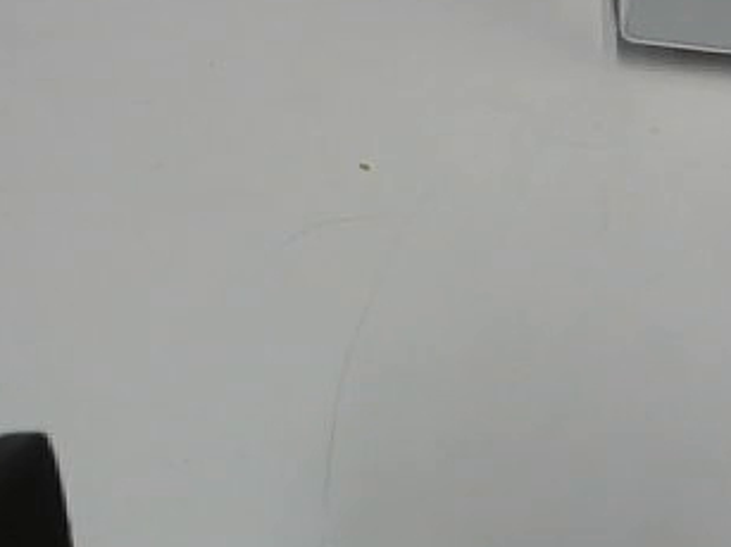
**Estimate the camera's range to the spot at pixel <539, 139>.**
Approximately 50.1 cm

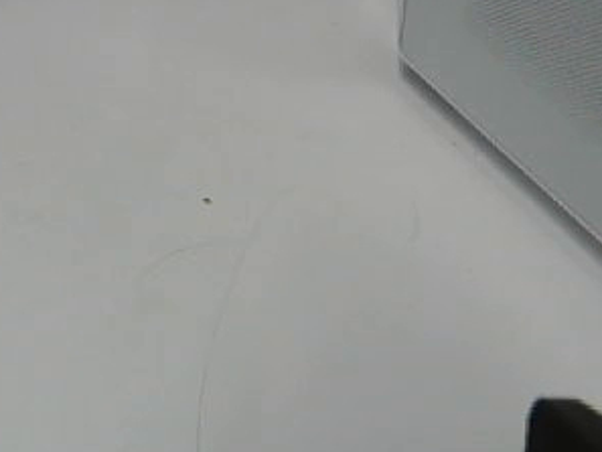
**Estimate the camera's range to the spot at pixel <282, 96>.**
Approximately 54.0 cm

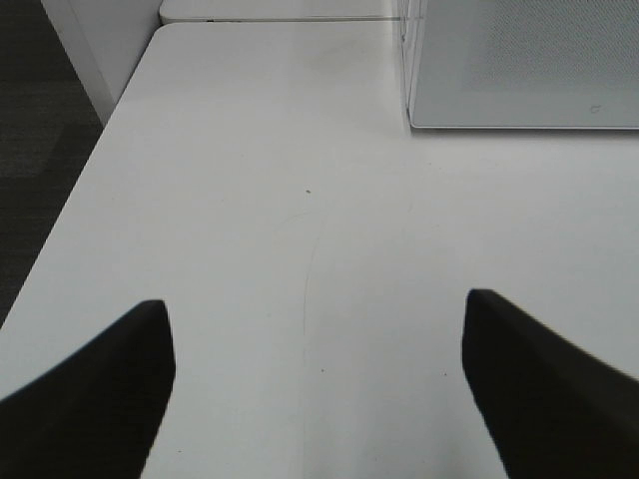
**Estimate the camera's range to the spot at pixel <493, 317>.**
Approximately 10.3 cm

